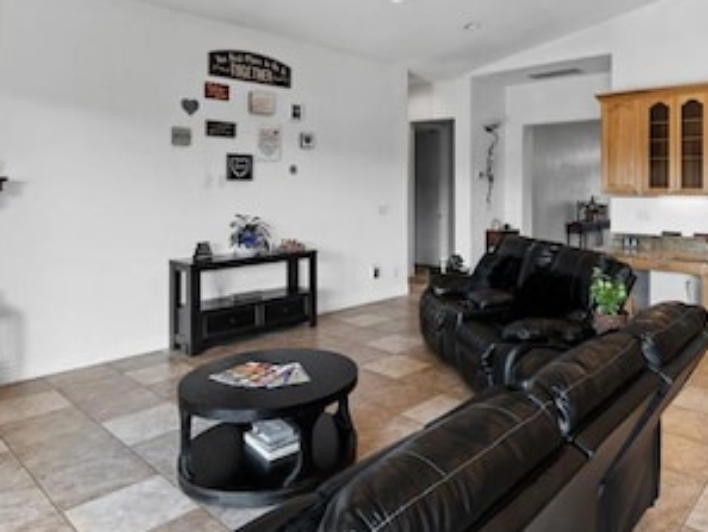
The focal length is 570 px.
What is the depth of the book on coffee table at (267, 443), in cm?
271.7
